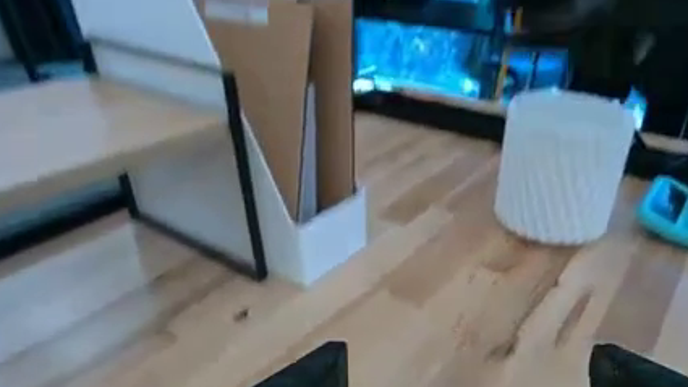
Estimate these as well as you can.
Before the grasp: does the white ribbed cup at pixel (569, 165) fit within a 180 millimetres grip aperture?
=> yes
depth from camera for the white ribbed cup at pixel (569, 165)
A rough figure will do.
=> 19 inches
